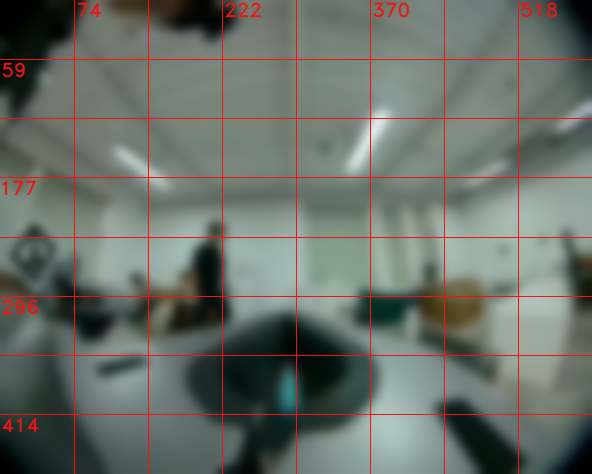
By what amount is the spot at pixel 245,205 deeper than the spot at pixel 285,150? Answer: 1.06m
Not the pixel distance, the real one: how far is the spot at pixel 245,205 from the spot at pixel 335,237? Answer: 2.07m
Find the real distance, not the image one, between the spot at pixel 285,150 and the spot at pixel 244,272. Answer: 2.15m
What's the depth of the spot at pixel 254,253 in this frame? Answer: 3.06m
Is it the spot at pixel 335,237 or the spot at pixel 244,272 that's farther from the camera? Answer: the spot at pixel 335,237
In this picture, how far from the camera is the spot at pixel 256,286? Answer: 2.93m
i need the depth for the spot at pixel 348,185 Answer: 3.18m
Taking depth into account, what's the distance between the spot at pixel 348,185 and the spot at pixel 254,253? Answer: 2.44m
